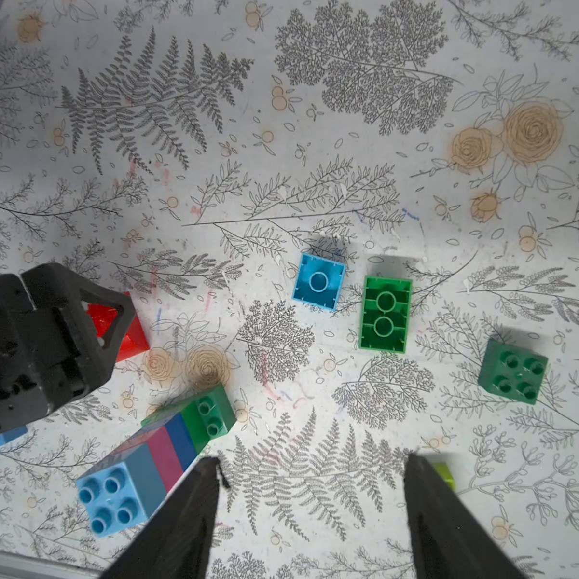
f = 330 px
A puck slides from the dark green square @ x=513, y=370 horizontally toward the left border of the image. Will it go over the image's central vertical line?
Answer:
yes
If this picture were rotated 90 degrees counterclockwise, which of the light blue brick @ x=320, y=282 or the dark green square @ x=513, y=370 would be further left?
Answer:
the light blue brick
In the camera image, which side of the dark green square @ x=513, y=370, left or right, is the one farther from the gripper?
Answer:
right
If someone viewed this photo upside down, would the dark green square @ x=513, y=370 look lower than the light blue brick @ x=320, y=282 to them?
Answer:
no
